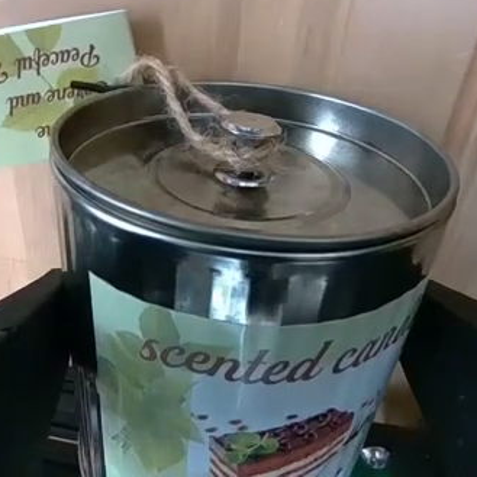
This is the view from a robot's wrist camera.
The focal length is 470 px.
Operator: is the silver tin at x=310, y=245 too far away for the fingertips if they can only reach 5 inches?
A: Yes
B: No
Robot: B
Operator: What is the camera-frame offset (left/right, up/down, forward/back) of the silver tin at x=310, y=245 relative to the silver metal can at x=245, y=274? In inches, please.
Robot: Right 0.3 inches, up 0.2 inches and back 0.1 inches
